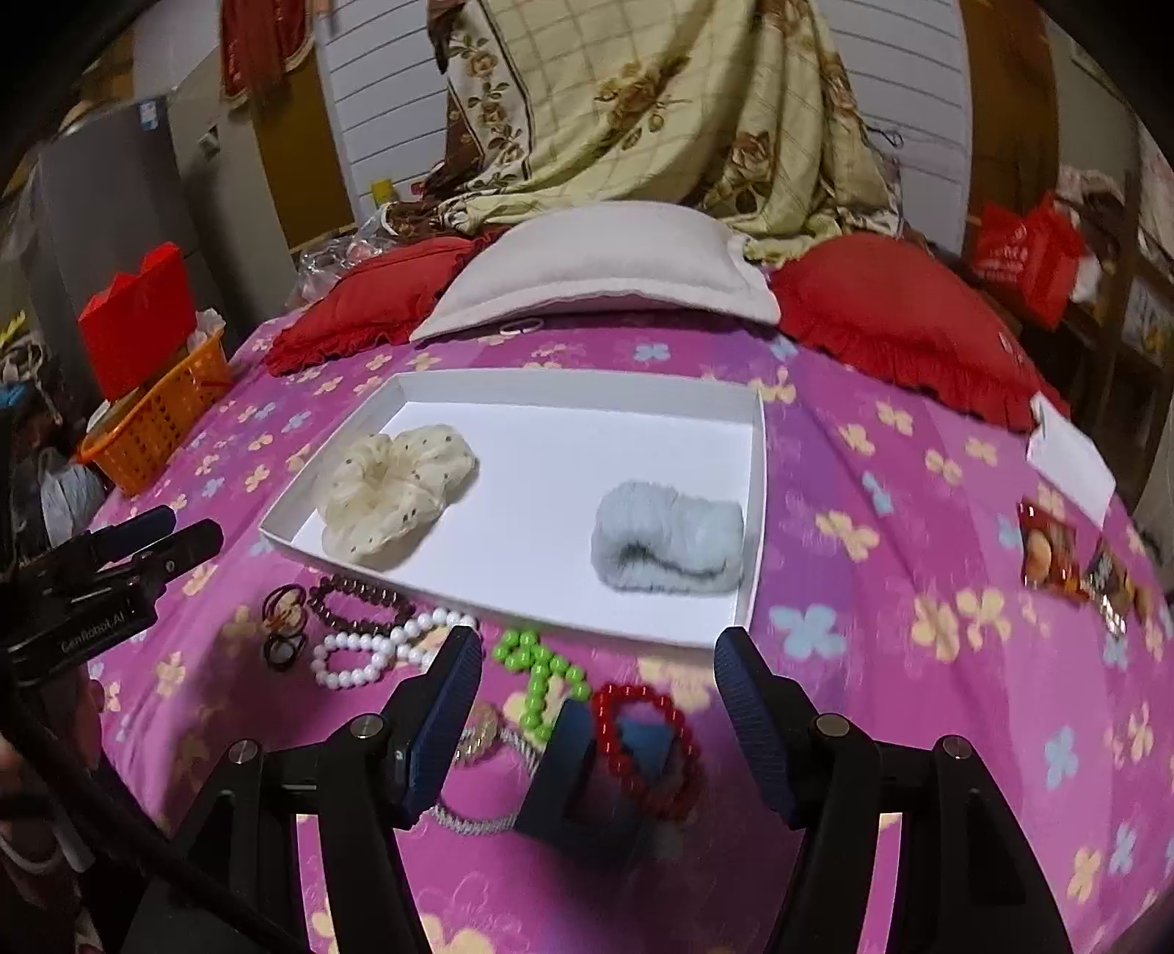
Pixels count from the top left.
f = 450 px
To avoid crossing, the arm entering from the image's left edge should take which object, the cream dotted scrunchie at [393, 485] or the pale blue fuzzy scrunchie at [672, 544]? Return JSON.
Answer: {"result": "the cream dotted scrunchie"}
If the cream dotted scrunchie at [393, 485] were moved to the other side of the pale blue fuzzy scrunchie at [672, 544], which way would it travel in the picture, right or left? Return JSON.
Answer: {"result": "right"}
